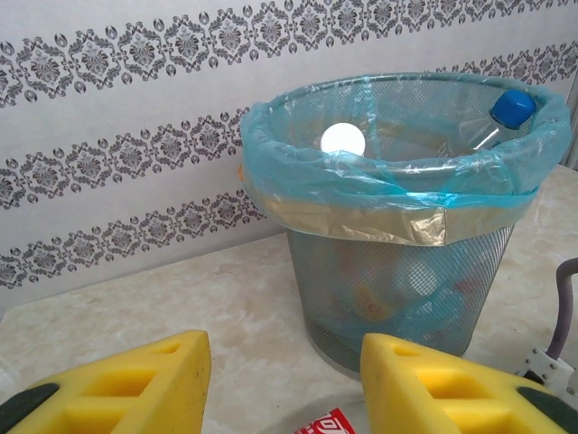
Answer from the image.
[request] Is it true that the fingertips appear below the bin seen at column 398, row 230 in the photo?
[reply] yes
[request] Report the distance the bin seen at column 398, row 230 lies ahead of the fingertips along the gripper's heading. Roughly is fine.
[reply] 6 in
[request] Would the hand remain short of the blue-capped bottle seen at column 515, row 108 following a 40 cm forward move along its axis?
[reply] no
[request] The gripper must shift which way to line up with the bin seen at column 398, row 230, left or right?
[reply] right
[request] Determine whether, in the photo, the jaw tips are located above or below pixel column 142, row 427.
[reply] above
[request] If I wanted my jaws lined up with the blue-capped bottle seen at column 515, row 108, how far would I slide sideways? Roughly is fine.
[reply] 8 in right
